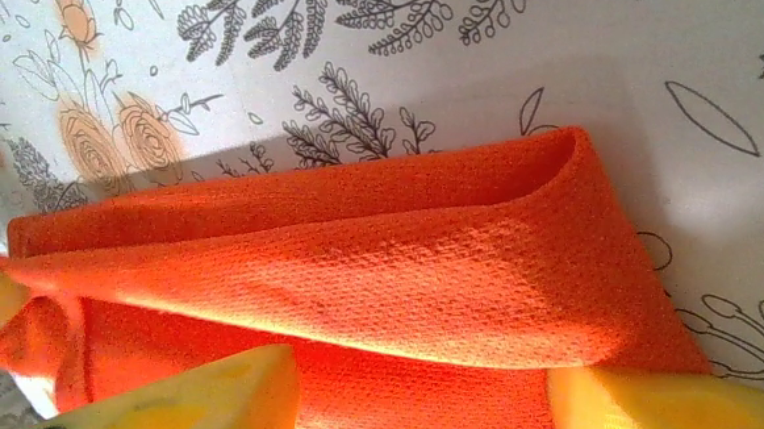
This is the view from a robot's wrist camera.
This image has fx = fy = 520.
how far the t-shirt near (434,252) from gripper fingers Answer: approximately 0.024 metres
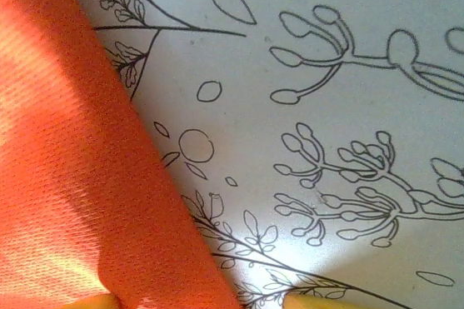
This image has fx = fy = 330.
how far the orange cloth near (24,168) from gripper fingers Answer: approximately 0.063 metres
